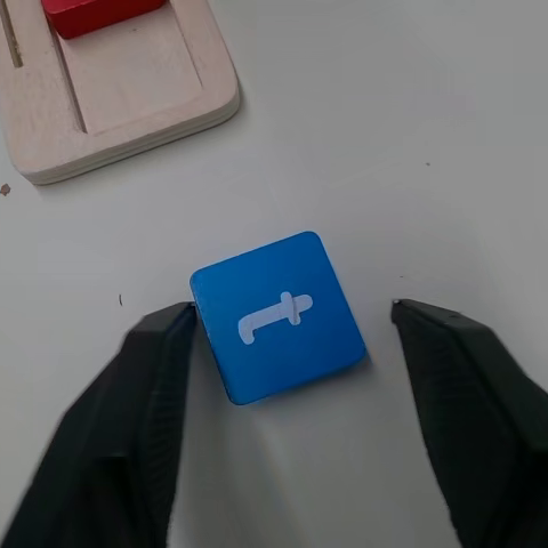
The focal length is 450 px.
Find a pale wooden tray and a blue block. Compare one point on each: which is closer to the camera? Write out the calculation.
Pale wooden tray: pixel (88, 102), depth ≈ 12.4 cm
Blue block: pixel (281, 325), depth ≈ 9.6 cm
Depths: 9.6 < 12.4
Closer: blue block
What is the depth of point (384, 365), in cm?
10.6
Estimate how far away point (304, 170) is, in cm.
12.2
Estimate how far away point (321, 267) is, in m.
0.10
